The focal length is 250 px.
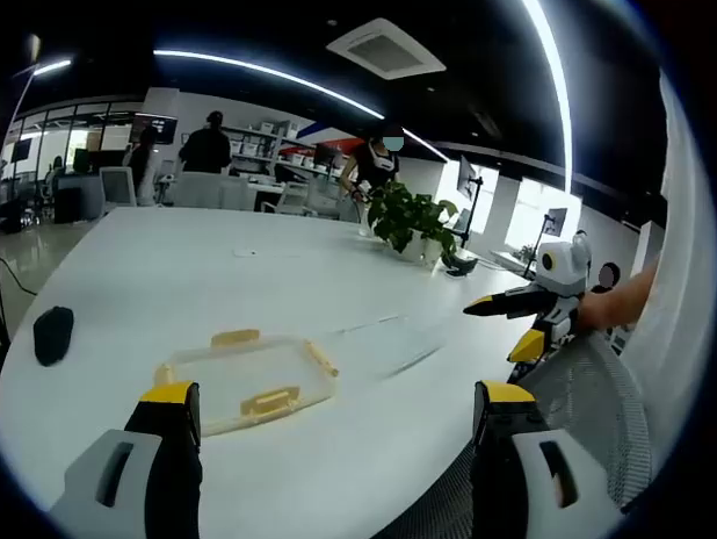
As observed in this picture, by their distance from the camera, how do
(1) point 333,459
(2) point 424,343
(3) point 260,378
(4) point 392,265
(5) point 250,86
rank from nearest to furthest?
(1) point 333,459 → (3) point 260,378 → (2) point 424,343 → (4) point 392,265 → (5) point 250,86

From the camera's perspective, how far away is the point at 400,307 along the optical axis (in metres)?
0.497

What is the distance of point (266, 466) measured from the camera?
14.1 cm

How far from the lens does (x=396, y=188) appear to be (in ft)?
2.956

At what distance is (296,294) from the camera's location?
0.441 meters

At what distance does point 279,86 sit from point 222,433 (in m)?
4.879

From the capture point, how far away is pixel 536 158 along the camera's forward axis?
3671 mm

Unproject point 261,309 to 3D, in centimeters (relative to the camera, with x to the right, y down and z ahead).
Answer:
(-15.2, 6.3, 36.3)

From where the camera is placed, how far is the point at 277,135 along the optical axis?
12.667 ft

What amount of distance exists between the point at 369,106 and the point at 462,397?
16.096 feet

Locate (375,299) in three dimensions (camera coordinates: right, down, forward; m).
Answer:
(0.035, 0.061, 0.508)

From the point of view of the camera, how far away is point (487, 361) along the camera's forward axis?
36.7cm

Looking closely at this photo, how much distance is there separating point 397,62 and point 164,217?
3298 millimetres

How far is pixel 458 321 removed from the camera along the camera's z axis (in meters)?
0.502

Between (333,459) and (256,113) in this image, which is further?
(256,113)

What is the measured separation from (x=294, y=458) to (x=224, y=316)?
23.0 centimetres

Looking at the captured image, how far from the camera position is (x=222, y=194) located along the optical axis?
4.231ft

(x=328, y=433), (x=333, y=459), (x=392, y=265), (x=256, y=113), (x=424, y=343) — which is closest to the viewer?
(x=333, y=459)

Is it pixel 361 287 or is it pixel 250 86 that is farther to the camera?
pixel 250 86

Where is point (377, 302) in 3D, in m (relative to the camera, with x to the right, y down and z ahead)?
(0.039, 0.067, 0.493)

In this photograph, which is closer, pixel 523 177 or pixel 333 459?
pixel 333 459

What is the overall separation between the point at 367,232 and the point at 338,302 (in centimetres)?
71.1

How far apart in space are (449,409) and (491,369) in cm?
14.7
